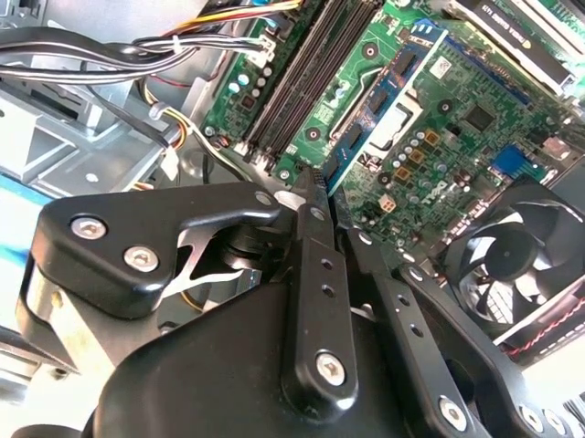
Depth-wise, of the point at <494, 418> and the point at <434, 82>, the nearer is the point at <494, 418>.
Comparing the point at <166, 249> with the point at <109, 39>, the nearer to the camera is the point at <166, 249>.
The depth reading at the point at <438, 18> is 239mm.
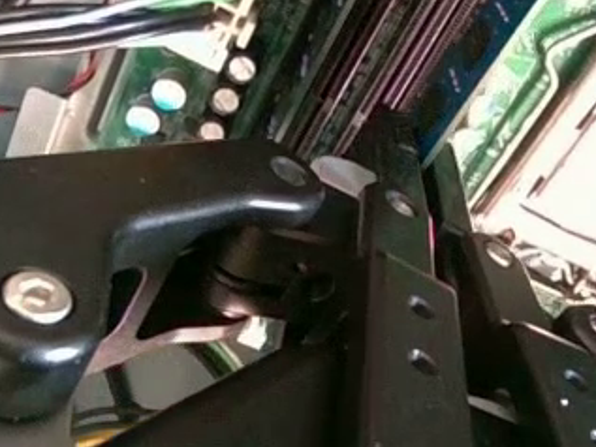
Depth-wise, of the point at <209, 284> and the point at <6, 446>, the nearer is the point at <6, 446>.
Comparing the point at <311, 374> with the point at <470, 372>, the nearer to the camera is the point at <311, 374>.
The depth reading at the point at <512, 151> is 182mm.
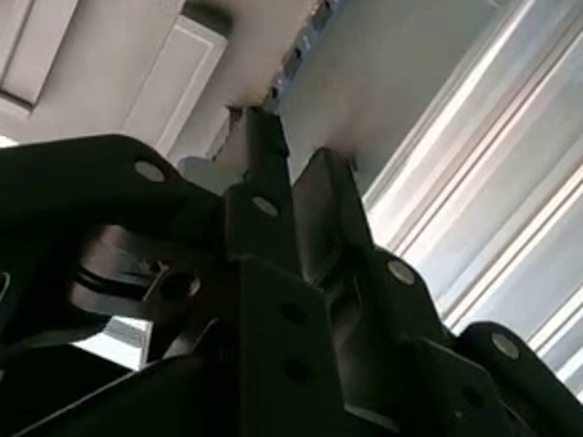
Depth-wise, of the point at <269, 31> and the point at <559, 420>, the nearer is the point at <559, 420>.
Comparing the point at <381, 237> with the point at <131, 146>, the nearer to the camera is the point at <131, 146>.
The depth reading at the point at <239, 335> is 86mm.
